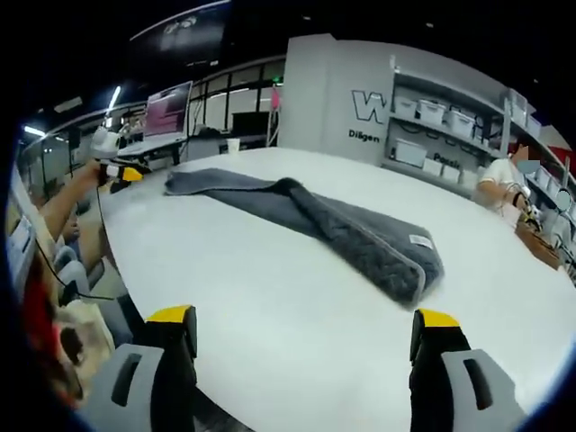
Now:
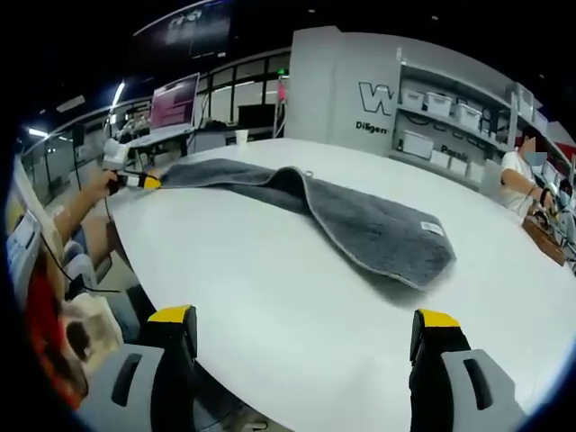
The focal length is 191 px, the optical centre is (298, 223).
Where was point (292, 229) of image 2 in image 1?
[281, 244]
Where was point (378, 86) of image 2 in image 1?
[371, 94]
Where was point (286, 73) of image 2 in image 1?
[281, 80]
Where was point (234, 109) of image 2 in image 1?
[228, 116]
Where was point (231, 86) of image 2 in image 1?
[226, 93]
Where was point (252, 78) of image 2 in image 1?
[247, 85]
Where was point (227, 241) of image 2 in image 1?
[216, 256]
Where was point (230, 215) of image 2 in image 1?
[220, 229]
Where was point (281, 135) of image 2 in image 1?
[274, 143]
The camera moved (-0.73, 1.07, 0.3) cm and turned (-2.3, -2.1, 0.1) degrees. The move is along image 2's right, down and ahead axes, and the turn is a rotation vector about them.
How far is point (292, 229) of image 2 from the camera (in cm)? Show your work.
Match in image 1: (281, 244)
Lens distortion: small
With the camera's turn undone = (281, 244) rotated by (2.3, 2.1, -0.1) degrees = (288, 236)
Disparity in y = 236 − 229 = 7 px, too small to triangulate
Depth ≈ 28.9 cm
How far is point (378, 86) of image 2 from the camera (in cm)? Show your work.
Match in image 1: (371, 94)
Lens distortion: too large to triangulate
Depth ≈ 200.1 cm
